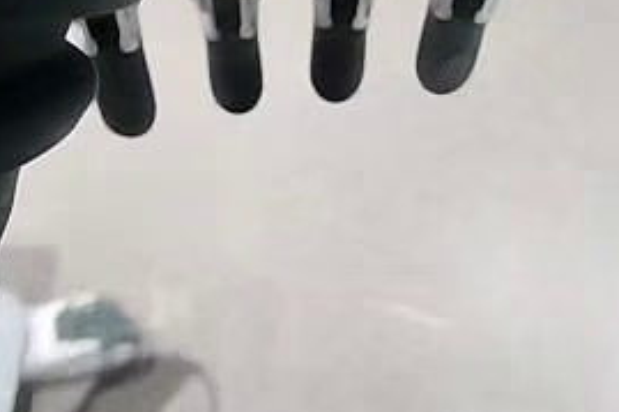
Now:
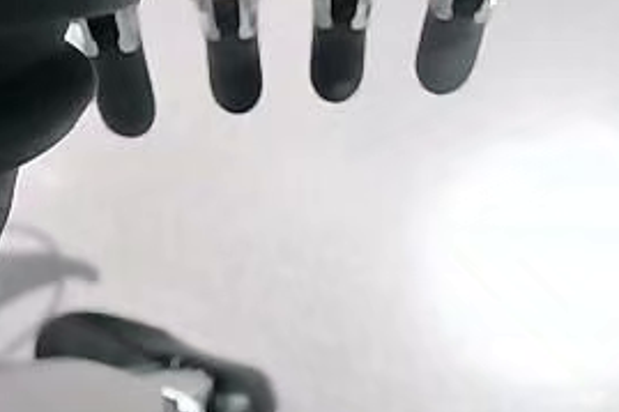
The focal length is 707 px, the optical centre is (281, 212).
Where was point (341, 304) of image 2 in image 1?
out of view
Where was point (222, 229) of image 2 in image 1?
[593, 329]
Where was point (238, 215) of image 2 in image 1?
[610, 314]
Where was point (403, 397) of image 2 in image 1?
out of view
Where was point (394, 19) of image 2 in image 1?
out of view
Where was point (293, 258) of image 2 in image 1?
out of view
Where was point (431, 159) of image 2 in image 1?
out of view
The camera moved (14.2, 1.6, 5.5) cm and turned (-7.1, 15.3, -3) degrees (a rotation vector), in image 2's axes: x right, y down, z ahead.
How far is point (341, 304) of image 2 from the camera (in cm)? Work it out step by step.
Match in image 1: out of view, so can't triangulate
Estimated depth ≈ 59.3 cm
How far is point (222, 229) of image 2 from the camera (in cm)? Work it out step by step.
Match in image 1: (593, 329)
Lens distortion: small
Without the rotation = (593, 329) rotated by (7.1, -15.3, 3) degrees = (381, 245)
Parallax in x = 381 − 222 = 159 px
Pixels from centre = 381 − 281 = 100 px
Depth = (focal length × move right − pixels from centre × move ahead) ÷ parallax = (707 × 14.2 − 100 × 5.5) ÷ 159 = (10039.4 − 550) ÷ 159 = 9489.4 ÷ 159 = 59.7 cm
